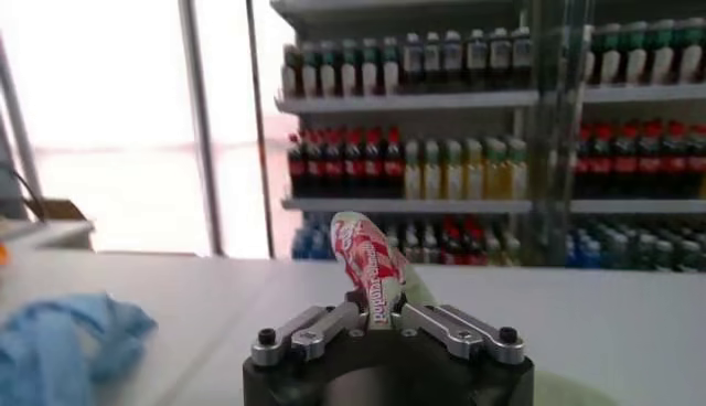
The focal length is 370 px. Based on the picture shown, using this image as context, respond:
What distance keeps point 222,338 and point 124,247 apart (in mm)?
2281

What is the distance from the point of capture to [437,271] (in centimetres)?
58.1

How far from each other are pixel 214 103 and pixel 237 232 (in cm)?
73.8

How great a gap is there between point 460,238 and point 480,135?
0.48 metres

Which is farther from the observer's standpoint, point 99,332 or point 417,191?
point 417,191

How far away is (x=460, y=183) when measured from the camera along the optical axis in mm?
1259

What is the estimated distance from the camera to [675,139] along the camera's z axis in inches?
45.05

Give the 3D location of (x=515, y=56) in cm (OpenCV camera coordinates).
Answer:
(52.7, -49.3, 117.3)

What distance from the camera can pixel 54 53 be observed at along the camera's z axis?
2.03 metres

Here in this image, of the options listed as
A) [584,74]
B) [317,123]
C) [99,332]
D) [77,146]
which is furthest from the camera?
[77,146]

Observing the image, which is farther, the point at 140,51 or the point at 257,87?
the point at 140,51

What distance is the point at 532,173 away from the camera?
3.986 ft

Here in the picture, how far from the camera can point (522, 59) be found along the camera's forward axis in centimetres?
116.9

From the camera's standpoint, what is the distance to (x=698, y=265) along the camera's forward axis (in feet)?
3.90

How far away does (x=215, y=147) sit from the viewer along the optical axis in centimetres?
203.6

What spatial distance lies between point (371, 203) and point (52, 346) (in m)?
1.02

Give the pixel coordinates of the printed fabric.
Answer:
(370,270)

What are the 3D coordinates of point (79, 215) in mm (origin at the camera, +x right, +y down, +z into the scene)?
(-1657, 41, 2186)
